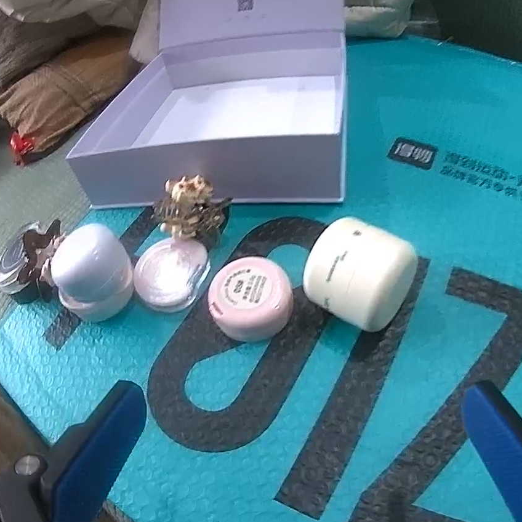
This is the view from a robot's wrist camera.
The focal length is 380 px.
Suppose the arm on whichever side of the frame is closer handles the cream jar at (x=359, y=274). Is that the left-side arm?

no

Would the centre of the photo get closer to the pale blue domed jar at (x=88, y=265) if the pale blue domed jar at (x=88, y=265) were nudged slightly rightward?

yes

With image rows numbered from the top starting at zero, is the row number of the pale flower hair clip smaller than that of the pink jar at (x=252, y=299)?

yes

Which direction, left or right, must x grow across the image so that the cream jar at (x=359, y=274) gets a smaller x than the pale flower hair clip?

left

